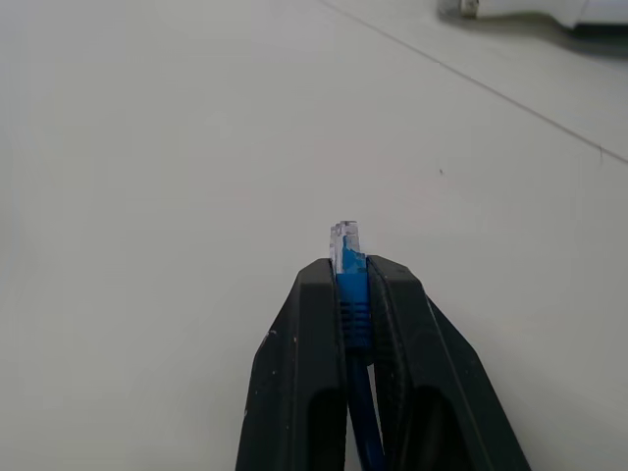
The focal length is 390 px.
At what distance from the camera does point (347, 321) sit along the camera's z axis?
8.2 centimetres

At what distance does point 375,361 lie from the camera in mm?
76

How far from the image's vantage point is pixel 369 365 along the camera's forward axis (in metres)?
0.08

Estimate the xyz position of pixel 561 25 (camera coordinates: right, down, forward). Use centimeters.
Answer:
(14.6, -12.2, 22.2)

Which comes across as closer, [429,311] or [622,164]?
[429,311]

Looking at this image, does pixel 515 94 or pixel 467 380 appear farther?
pixel 515 94

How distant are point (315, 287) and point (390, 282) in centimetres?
1.5

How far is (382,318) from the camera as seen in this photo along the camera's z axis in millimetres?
72

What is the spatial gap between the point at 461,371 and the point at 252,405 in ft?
0.11

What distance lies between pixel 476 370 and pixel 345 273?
1.43 inches

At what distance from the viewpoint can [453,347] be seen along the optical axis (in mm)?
65

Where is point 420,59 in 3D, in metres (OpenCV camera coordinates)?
(0.059, -0.094, 0.205)

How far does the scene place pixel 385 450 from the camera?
0.224 feet

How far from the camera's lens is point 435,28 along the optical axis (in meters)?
0.22

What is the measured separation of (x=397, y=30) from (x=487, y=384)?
0.21 meters

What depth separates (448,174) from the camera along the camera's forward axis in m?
0.15

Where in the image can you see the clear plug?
(346, 243)
